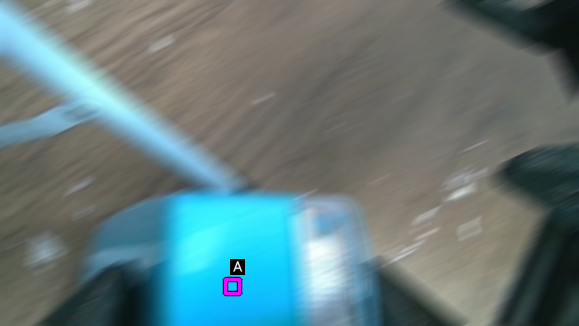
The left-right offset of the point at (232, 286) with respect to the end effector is 0.2 centimetres left.
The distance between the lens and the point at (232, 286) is 7.2 centimetres.
